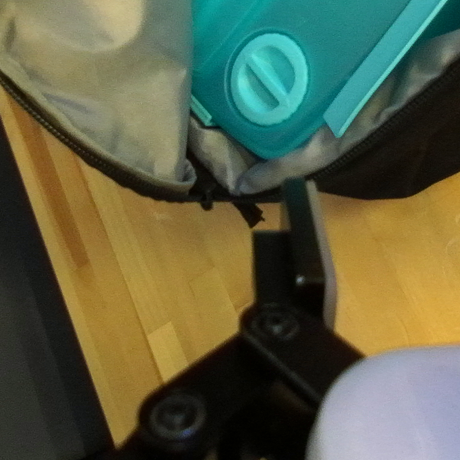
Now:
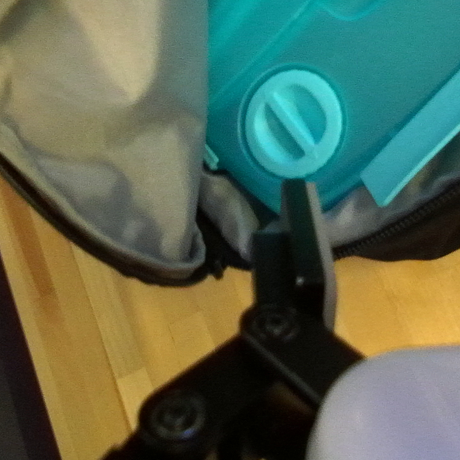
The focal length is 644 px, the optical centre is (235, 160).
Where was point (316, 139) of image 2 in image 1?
[288, 90]
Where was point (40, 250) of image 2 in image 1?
[74, 224]
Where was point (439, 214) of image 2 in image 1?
[387, 140]
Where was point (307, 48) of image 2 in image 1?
[276, 13]
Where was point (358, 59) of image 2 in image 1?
[316, 19]
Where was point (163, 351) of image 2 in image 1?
[185, 306]
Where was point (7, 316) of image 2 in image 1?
[50, 297]
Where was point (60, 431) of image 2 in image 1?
[99, 386]
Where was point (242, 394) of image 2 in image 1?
on the gripper
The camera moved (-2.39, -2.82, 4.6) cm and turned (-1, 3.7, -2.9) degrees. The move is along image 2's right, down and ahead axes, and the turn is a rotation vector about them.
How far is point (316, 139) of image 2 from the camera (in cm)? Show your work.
Same point in image 1: (288, 90)
Lens distortion: small
Corrected for the turn = (288, 90) rotated by (1, -3.7, 2.9) degrees = (250, 81)
Disparity in x = 250 − 316 = -66 px
Pixels from centre = 250 − 235 = 15 px
Depth = (focal length × move right − pixels from centre × move ahead) ÷ disparity = (644 × (-2.39) − 15 × 4.6) ÷ (-66) = (-1539.16 − 69) ÷ (-66) = -1608.16 ÷ (-66) = 24.4 cm
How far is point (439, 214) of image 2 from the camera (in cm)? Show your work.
Same point in image 1: (387, 140)
Lens distortion: small
Corrected for the turn = (387, 140) rotated by (1, -3.7, 2.9) degrees = (345, 136)
Disparity in x = 345 − 439 = -94 px
Pixels from centre = 345 − 235 = 110 px
Depth = (focal length × move right − pixels from centre × move ahead) ÷ disparity = (644 × (-2.39) − 110 × 4.6) ÷ (-94) = (-1539.16 − 506) ÷ (-94) = -2045.16 ÷ (-94) = 21.8 cm
